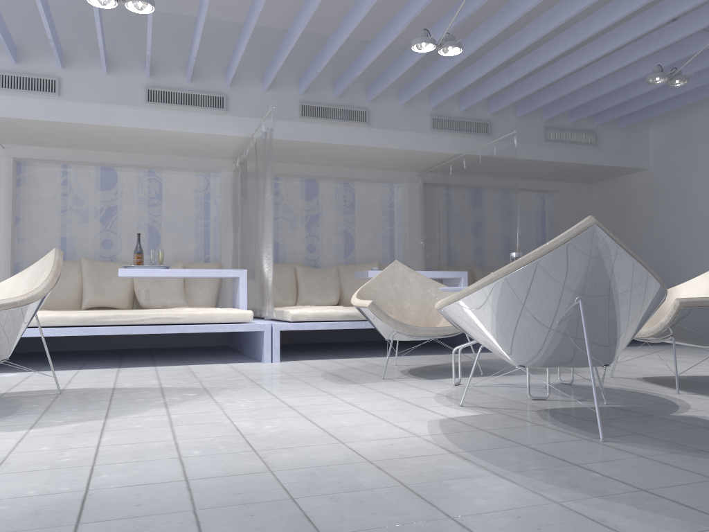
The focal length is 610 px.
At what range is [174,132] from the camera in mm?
5566

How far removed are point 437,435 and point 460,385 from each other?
126 centimetres

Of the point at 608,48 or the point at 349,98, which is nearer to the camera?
the point at 608,48

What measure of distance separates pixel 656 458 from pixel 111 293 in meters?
5.34

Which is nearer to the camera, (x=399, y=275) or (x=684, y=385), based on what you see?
(x=684, y=385)

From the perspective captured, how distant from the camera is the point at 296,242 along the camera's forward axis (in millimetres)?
7066

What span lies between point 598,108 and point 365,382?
4573 millimetres

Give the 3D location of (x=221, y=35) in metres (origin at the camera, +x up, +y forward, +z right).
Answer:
(2.14, 5.70, -1.23)

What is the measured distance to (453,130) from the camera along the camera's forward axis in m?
6.43

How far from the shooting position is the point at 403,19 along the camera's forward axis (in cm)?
446

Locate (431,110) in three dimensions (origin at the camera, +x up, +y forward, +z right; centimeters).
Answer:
(162, 638, 80)

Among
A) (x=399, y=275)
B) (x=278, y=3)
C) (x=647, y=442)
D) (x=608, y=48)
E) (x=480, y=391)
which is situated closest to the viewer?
(x=647, y=442)

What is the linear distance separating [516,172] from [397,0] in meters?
1.83

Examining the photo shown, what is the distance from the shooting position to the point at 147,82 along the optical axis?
545 cm

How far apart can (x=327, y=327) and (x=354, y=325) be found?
23cm

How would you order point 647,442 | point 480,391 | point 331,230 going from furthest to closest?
point 331,230 → point 480,391 → point 647,442

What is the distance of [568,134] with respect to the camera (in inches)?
273

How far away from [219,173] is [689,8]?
465cm

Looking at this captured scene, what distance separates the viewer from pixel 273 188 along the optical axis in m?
4.85

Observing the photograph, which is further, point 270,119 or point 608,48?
point 270,119

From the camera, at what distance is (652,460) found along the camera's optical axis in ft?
5.86

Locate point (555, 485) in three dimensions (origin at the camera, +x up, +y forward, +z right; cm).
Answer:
(-56, 156, 51)

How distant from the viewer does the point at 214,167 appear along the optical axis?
6601 millimetres
